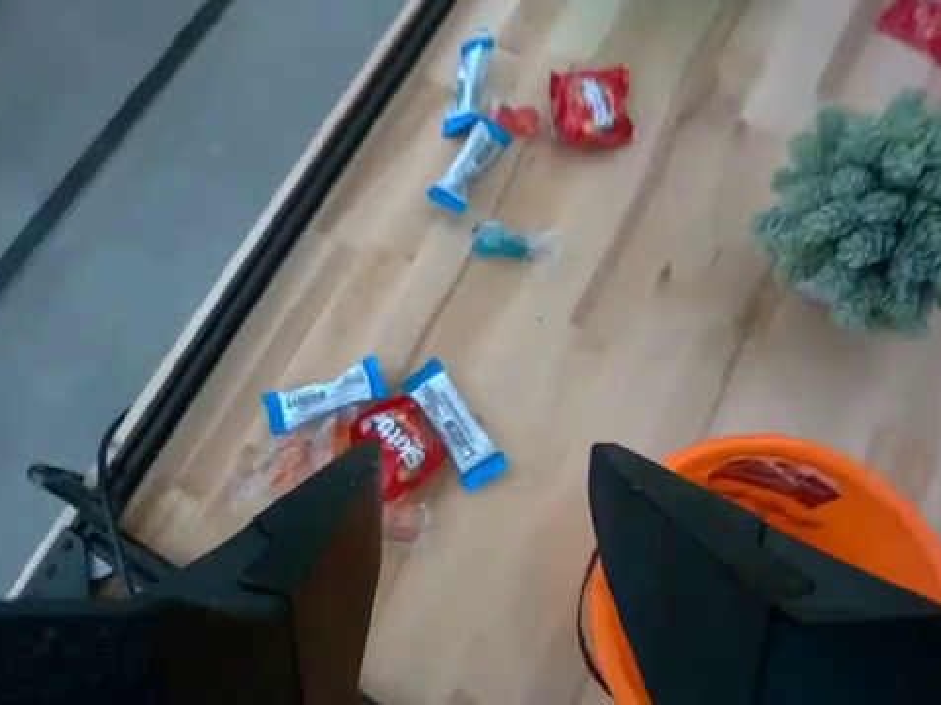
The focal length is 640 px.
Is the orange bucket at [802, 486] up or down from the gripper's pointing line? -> down
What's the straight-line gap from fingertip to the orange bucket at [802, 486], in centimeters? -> about 29.7 centimeters
